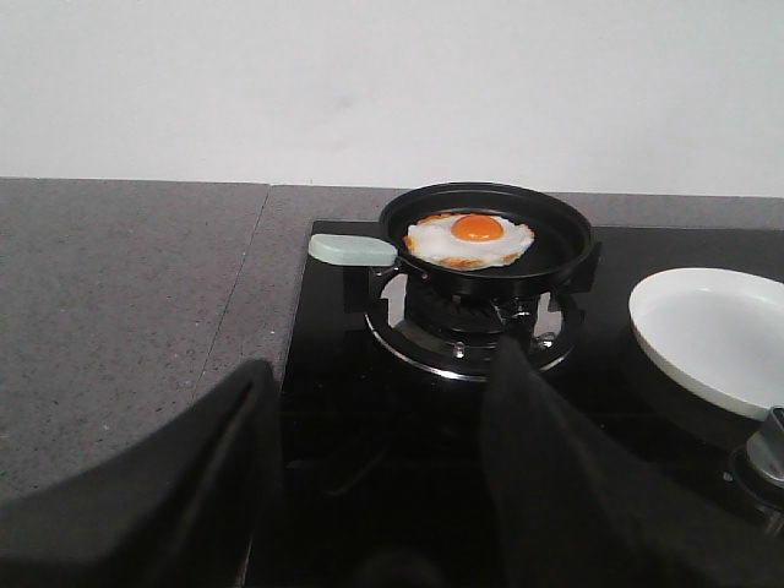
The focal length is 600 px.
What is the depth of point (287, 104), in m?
0.683
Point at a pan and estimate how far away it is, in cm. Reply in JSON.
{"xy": [561, 245], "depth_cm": 47.3}
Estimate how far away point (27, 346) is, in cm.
46.6
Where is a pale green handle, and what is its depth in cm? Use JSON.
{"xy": [338, 250], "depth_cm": 36.9}
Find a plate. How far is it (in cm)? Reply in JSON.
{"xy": [706, 324], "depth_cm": 50.7}
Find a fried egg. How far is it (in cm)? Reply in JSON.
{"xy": [458, 241], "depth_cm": 47.0}
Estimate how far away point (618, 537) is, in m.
0.071
